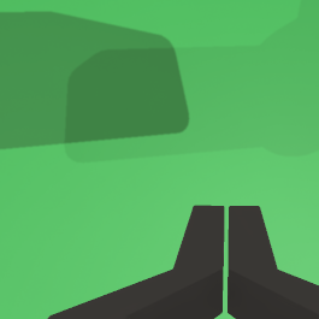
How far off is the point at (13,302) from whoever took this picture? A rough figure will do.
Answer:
About 17cm from the camera.
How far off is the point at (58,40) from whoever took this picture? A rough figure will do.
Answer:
About 16cm from the camera.
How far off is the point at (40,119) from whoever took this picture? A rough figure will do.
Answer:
About 16cm from the camera.
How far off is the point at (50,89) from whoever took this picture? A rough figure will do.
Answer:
About 16cm from the camera.
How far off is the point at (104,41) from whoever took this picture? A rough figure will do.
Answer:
About 16cm from the camera.
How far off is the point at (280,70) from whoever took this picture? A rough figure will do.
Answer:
About 17cm from the camera.
